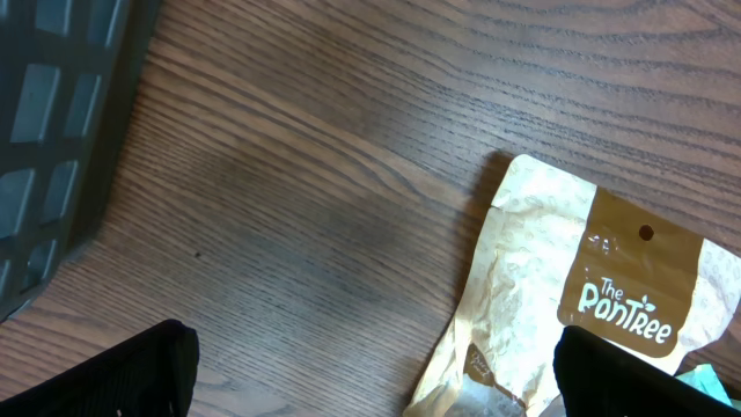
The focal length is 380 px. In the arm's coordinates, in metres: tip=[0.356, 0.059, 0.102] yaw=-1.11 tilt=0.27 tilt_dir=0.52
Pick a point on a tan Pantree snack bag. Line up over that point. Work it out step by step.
Tan Pantree snack bag: pixel (587, 264)
Where the gripper would land: (373, 233)
Gap right in the image: about 0.099 m
Gap up in the image: about -0.005 m
Image right, in the arm's axes = (cos(yaw), sin(yaw)) = (cos(-1.11), sin(-1.11)) = (0.445, -0.896)
Image up, in the arm's axes = (-sin(yaw), cos(yaw)) = (0.896, 0.445)
Move = gap right * image right + gap up * image up = 0.099 * (0.445, -0.896) + (-0.005) * (0.896, 0.445) = (0.040, -0.091) m
Target = tip + move = (0.356, 0.059) + (0.040, -0.091) = (0.396, -0.032) m
Length of the move = sqrt(0.040^2 + (-0.091)^2) = 0.099 m
Lined up before the move (within 0.02 m)? 0.099 >= 0.02, so no
